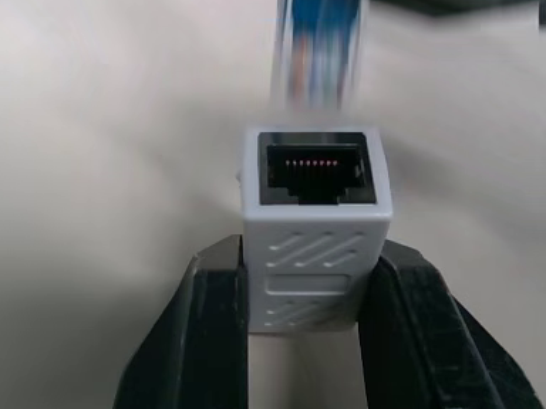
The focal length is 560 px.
Question: How much depth separates pixel column 383, row 208 from pixel column 117, row 186?
Answer: Roughly 4.6 cm

Question: From the camera's point of view, is pixel column 521, row 263 more than 7.7 cm away? Yes or no?
Answer: Yes

Question: Could you estimate how far pixel column 317, row 149 is from the camera?
Answer: Roughly 8.5 cm

Question: What is the depth value of pixel column 60, row 283?
Answer: Roughly 10.4 cm

Question: Say the depth of pixel column 88, row 148.
Answer: Roughly 13.0 cm

Question: If you stretched a string from pixel column 60, row 283 straight to pixel column 88, row 148, how long would it be?
Answer: Roughly 3.8 cm

Question: Tell me how far into the scene pixel column 469, row 335 sits, measured from the camera.
Answer: Roughly 7.0 cm

